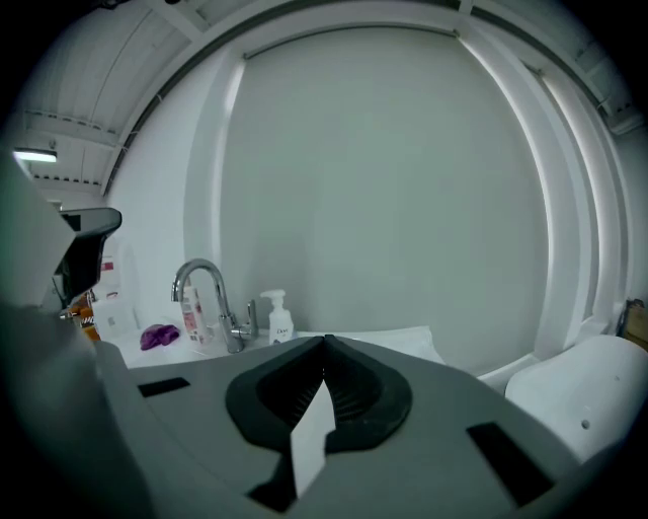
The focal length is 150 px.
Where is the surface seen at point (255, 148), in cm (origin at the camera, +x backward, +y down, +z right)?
(-51.6, -45.9, -28.5)

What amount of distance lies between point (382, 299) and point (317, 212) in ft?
1.11

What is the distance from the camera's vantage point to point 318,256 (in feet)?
1.57

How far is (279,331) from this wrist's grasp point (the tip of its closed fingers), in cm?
22.4

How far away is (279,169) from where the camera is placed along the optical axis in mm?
495

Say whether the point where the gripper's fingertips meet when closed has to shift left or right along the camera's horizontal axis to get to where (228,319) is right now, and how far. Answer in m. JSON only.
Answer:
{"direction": "left", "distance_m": 0.236}

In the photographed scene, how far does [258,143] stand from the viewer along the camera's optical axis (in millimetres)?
512

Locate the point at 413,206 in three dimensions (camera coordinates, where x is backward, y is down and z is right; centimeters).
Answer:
(-40.9, -16.2, 26.6)

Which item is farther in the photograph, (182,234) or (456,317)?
(182,234)

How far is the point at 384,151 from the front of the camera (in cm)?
41.5

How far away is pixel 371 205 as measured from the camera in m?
0.44

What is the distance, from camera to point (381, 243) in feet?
1.43

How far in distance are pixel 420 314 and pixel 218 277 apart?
0.58m

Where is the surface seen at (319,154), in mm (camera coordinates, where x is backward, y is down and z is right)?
(-461, -359, -19)

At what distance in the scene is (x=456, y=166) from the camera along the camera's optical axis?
14.39 inches

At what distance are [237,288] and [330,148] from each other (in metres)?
0.63

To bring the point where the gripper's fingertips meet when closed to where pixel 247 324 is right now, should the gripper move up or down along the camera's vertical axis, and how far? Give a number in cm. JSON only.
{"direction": "down", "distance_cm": 10.8}

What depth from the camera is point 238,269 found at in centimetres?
55.6

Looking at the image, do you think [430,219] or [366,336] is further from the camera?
[430,219]

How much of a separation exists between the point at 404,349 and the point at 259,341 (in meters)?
0.35

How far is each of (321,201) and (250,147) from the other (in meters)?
0.42

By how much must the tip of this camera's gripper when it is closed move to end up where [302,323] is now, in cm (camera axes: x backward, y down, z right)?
(-39.7, 16.8, -7.2)

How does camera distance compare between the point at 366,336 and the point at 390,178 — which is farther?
the point at 390,178

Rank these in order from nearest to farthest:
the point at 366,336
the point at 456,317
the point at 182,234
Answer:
the point at 366,336, the point at 456,317, the point at 182,234

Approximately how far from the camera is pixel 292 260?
0.50 meters

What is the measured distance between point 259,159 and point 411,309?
0.76 m

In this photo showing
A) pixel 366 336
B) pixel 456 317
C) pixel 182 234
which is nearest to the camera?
pixel 366 336
